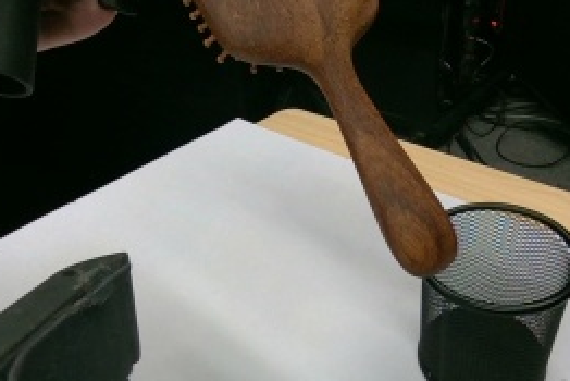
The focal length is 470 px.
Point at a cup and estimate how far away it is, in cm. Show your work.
Location: (466, 316)
Edges: (423, 281), (558, 330)
Size in pixels = sqrt((558 - 423)^2 + (330 - 281)^2) = 144 px
Real size ≈ 7.9 cm
Depth = focal length * real size / size in pixels = 470 * 7.9 / 144 = 25.8 cm
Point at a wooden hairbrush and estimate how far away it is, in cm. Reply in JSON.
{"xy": [283, 22], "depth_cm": 19.7}
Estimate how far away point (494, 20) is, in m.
1.857
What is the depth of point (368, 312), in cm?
36.6
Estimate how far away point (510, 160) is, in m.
1.663
